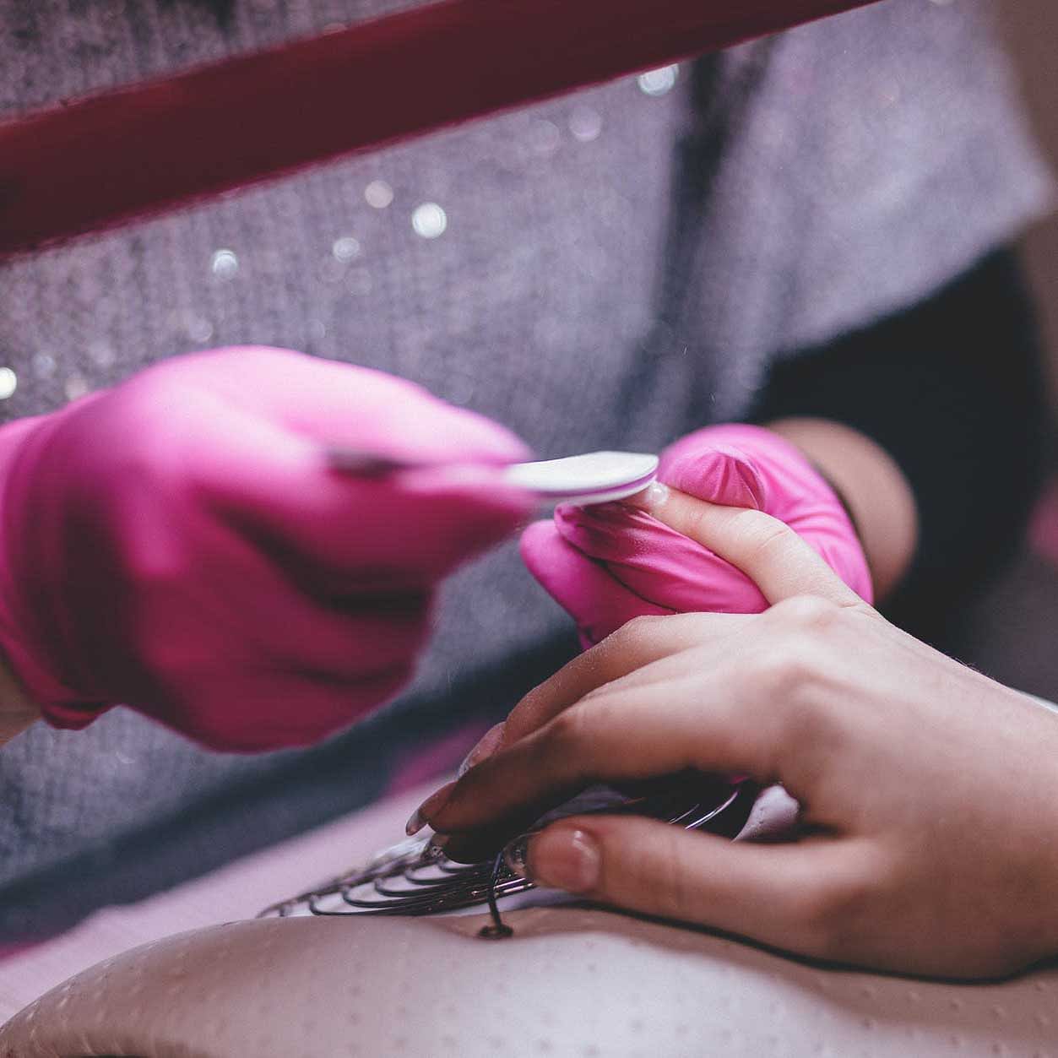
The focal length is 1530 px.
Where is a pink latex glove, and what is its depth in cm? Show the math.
Location: (674, 564)
Opposite edges: (540, 580), (832, 491)
Span in pixels = sqrt((832 - 540)^2 + (580 - 491)^2) = 305 px
Real span: about 7.5 cm
Depth = focal length * real span / span in pixels = 1530 * 7.5 / 305 = 37.6 cm
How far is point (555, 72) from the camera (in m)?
0.330
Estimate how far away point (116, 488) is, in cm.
26.5
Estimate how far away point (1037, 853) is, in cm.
32.6
